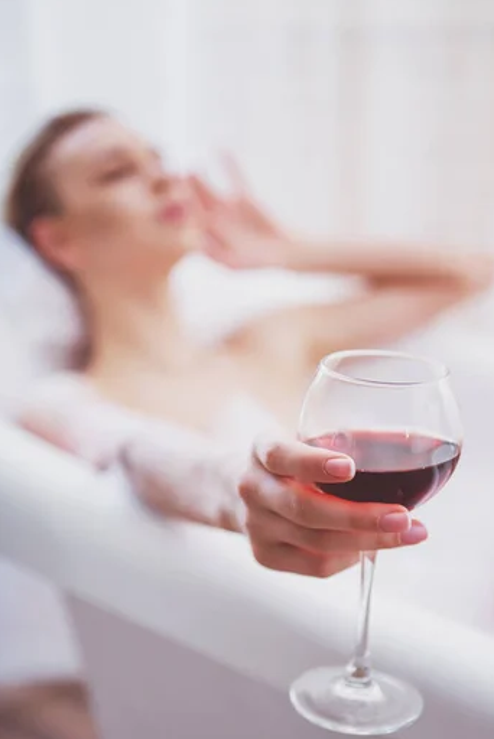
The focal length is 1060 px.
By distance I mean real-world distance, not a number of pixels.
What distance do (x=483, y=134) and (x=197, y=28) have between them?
1.68 ft

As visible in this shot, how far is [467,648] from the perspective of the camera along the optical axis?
0.75 m

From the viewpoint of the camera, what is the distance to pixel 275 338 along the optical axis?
1396mm

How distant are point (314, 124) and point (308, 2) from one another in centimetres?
18

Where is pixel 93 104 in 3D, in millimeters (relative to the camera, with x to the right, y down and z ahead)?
(-243, -418, 1682)

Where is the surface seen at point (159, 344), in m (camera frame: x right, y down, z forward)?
(-0.11, -0.03, 1.29)

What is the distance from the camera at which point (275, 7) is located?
64.1 inches

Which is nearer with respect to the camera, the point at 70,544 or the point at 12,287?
the point at 70,544

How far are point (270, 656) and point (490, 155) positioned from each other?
0.89 metres

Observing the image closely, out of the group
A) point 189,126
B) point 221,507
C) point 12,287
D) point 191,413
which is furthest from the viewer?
point 189,126

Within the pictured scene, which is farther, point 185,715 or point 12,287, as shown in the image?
point 12,287

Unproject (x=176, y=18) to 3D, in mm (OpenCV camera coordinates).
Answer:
(-112, -564, 1711)

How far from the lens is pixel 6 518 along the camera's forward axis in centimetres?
105

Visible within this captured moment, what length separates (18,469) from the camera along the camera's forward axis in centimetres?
105

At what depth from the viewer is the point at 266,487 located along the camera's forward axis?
2.22 feet

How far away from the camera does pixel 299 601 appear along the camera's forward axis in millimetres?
836

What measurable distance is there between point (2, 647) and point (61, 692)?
0.13m

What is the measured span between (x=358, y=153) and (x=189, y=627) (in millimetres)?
937

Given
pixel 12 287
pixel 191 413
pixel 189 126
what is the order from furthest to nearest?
pixel 189 126
pixel 12 287
pixel 191 413

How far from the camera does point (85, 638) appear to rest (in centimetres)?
106

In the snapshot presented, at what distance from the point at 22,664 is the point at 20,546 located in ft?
2.81

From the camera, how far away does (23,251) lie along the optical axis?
1350mm
